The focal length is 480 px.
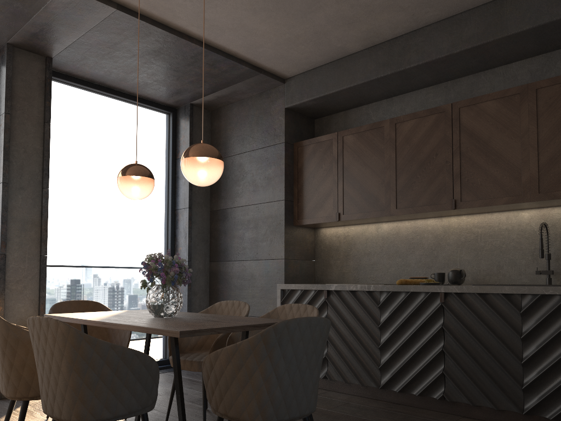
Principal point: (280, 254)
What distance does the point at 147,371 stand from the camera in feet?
7.03

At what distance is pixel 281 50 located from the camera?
4.36 metres

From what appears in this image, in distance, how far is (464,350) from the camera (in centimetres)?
350

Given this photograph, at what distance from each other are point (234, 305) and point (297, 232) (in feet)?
5.32

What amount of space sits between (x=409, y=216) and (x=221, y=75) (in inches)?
90.5

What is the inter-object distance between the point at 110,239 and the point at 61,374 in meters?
3.27

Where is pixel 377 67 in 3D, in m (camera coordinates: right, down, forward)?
(0.85, -1.64, 4.23)

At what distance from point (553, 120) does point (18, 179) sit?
168 inches

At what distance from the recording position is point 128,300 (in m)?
5.20

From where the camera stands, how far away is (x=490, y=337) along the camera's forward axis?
3.42 metres

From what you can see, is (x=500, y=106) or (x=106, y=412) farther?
(x=500, y=106)

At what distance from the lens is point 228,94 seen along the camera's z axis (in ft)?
17.3

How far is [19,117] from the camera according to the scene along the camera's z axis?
421cm

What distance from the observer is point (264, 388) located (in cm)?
198

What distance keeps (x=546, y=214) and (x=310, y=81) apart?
2.46m

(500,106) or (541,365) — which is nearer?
(541,365)

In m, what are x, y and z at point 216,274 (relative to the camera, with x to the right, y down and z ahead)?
(-0.74, 0.23, 5.60)

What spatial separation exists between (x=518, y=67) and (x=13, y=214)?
4.37 metres

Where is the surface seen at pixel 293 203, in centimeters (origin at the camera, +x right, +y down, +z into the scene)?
(14, -54, 501)

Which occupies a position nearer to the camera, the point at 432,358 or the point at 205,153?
the point at 205,153

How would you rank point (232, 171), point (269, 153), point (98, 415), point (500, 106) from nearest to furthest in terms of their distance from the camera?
point (98, 415) < point (500, 106) < point (269, 153) < point (232, 171)

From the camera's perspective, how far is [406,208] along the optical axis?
13.6 ft

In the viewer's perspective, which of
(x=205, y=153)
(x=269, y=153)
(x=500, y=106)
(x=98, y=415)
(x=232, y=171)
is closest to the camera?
(x=98, y=415)
